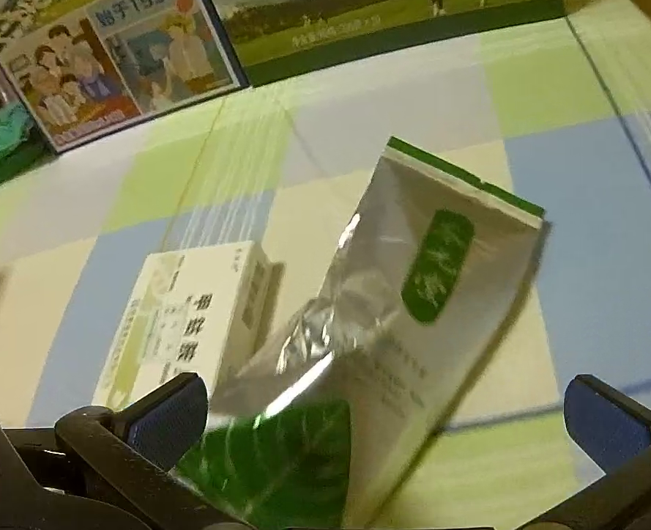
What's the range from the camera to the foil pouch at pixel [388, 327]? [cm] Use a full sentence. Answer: Along the camera's viewing axis, the foil pouch at pixel [388, 327] is 19.4 cm out.
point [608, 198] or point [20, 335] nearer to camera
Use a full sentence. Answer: Between point [608, 198] and point [20, 335], the one more in the foreground is point [608, 198].
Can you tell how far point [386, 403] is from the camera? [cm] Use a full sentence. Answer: The distance between the lens and point [386, 403] is 19.3 cm.
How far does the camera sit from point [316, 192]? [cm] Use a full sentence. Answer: Relative to the camera, point [316, 192] sits at a depth of 33.2 cm.
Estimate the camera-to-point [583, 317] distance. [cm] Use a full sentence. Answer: Measured from the camera, point [583, 317] is 21.8 cm away.
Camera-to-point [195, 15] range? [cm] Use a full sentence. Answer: The z-distance from the camera to point [195, 15] is 40.3 cm.
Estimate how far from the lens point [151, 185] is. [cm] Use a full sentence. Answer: The estimated depth of point [151, 185] from the camera is 40.4 cm.
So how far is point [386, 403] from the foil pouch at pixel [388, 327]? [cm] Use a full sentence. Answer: Measured point to point, point [386, 403] and the foil pouch at pixel [388, 327] are 2.8 cm apart.
